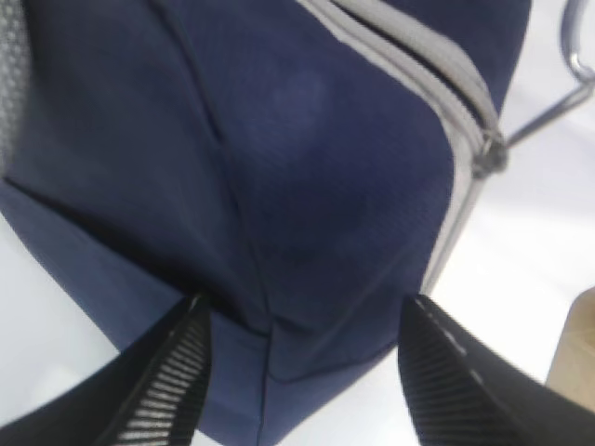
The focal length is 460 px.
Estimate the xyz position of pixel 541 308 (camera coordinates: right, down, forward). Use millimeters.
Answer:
(176, 73, 334)

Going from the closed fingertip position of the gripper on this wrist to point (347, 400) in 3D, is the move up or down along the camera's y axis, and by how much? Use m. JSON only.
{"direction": "down", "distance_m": 0.081}

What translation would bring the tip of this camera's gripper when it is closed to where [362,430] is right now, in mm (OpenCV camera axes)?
(35, 96, 151)

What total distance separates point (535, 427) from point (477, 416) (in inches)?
0.44

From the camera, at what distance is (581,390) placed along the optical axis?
1.015 ft

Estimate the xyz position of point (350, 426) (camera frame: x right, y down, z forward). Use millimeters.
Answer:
(31, 129, 271)

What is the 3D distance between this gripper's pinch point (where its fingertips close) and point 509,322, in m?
0.254

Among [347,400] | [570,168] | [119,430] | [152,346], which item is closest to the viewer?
[119,430]

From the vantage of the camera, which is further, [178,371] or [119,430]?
[178,371]

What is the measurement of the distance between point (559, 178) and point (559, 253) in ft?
0.247

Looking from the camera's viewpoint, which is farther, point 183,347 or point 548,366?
point 548,366

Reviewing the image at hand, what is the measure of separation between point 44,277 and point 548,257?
0.356 meters

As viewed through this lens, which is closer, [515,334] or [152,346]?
[152,346]

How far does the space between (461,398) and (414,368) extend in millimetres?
26

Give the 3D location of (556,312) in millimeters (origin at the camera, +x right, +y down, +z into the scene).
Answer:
(188, 76, 334)

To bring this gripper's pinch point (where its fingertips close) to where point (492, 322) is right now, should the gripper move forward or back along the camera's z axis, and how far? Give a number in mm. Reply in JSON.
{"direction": "forward", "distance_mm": 201}

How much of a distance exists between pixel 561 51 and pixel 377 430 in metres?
0.435

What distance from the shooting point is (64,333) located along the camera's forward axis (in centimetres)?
26.9

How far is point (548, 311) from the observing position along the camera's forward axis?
1.094ft

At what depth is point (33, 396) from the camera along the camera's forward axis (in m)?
0.250

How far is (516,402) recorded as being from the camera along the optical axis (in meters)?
0.072

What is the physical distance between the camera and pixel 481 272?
1.112ft

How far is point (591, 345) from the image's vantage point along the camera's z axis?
1.074 feet

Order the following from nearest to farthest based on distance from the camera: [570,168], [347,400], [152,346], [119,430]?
1. [119,430]
2. [152,346]
3. [347,400]
4. [570,168]

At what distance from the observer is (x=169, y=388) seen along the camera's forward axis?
8.7 centimetres

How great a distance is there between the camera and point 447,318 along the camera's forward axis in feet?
0.337

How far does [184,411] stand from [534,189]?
0.372m
